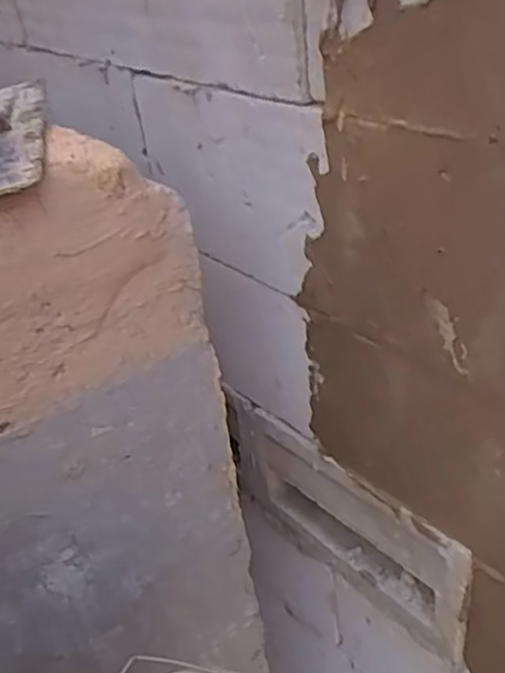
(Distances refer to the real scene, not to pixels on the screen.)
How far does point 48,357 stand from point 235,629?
1.690ft

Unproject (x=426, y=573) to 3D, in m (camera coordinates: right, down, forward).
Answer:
(0.194, 0.264, 0.745)

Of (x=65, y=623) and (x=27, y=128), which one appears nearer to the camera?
(x=27, y=128)

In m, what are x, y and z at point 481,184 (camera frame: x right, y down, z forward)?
(0.163, -0.107, 0.507)

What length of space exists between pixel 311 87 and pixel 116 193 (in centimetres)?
18.5

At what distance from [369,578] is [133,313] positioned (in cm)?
46.7

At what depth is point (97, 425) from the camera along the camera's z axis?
0.665 metres

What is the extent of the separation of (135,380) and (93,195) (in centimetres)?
17.6

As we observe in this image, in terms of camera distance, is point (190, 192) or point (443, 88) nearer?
point (443, 88)

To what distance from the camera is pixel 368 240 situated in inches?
24.77

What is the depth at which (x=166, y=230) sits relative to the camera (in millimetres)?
630

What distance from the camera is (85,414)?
65.2cm

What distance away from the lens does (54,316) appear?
1.957 ft

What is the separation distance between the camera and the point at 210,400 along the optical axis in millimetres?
717

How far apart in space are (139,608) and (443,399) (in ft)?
1.460

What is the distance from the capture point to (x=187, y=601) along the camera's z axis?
848 millimetres

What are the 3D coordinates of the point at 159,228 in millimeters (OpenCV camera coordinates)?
(-80, -92, 624)

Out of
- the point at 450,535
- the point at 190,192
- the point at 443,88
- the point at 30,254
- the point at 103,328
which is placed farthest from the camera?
the point at 190,192

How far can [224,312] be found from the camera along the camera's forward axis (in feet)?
2.900

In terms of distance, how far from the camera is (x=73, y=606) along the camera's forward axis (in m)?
0.741

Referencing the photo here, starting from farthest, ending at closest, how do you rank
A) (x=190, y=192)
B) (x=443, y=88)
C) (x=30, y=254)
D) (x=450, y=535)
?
(x=190, y=192)
(x=450, y=535)
(x=30, y=254)
(x=443, y=88)

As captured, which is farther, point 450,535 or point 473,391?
point 450,535

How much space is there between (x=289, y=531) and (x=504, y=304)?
584mm
